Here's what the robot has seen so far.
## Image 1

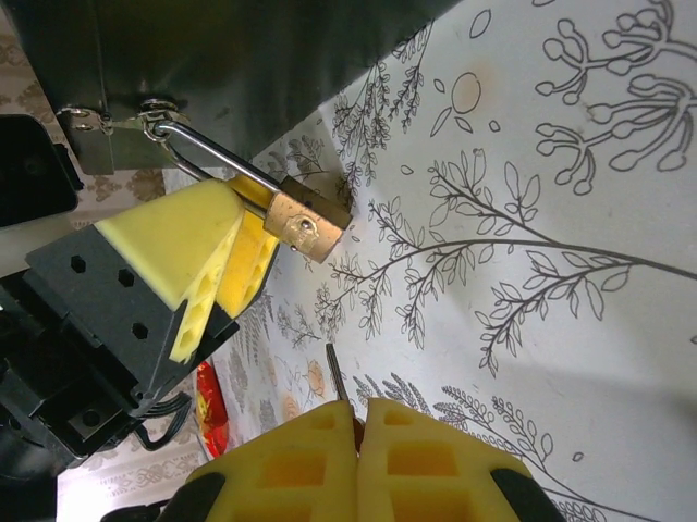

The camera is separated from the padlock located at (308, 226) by 14.1 cm.
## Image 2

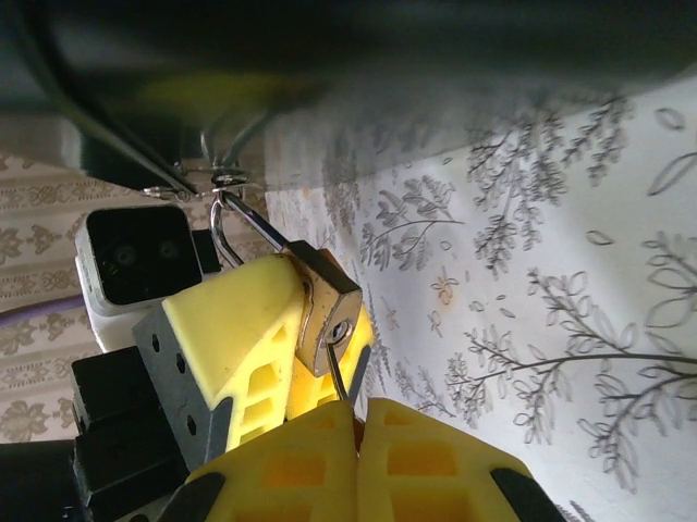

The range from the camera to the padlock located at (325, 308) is 10.9 cm.
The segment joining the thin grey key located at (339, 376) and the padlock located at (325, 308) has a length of 2.5 cm.
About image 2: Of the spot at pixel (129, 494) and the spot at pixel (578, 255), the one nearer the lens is the spot at pixel (578, 255).
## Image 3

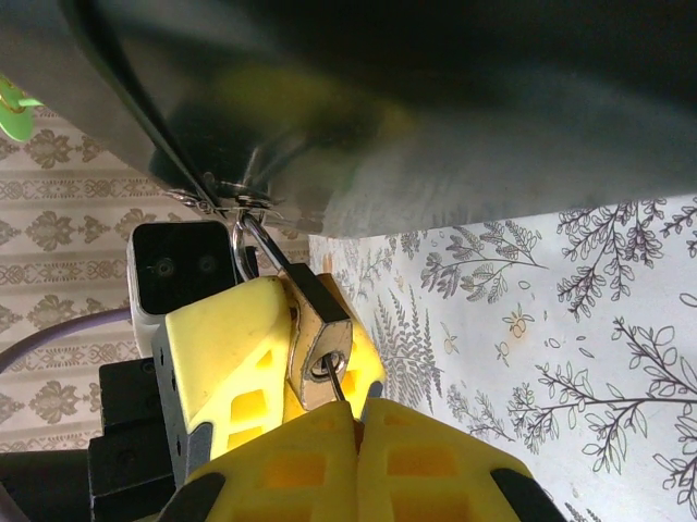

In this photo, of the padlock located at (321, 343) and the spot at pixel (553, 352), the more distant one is the spot at pixel (553, 352).
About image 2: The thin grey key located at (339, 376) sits 12.1 cm from the camera.
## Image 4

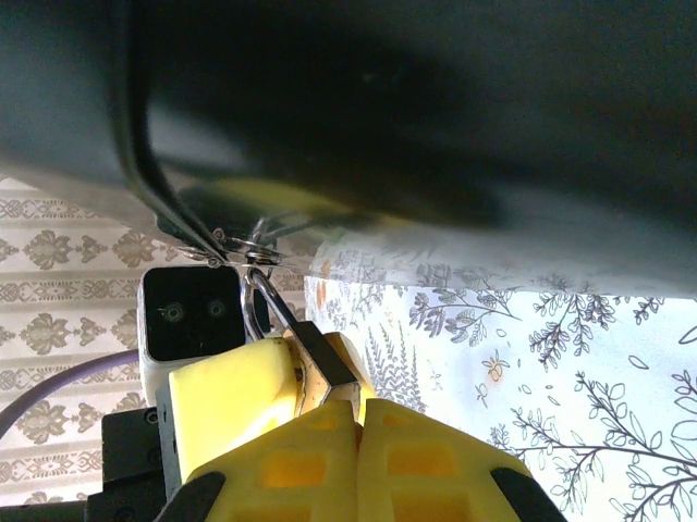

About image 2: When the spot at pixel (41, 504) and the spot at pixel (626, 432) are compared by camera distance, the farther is the spot at pixel (41, 504).
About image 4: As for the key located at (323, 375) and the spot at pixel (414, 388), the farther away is the spot at pixel (414, 388).
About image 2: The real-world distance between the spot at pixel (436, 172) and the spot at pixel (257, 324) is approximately 7.4 cm.
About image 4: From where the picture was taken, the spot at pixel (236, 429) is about 9.8 cm away.
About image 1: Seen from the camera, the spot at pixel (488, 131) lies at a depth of 9.0 cm.
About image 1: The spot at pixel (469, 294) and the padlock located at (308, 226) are 6.1 cm apart.
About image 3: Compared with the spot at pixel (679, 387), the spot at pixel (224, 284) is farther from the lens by 9.4 cm.
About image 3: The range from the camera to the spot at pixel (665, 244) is 10.0 cm.
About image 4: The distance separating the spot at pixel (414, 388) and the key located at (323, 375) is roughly 17.7 cm.
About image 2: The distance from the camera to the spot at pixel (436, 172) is 13.7 cm.
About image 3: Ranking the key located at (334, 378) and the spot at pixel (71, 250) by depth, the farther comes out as the spot at pixel (71, 250).
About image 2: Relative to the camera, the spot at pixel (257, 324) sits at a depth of 10.8 cm.
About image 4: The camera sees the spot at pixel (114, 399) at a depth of 71.1 cm.
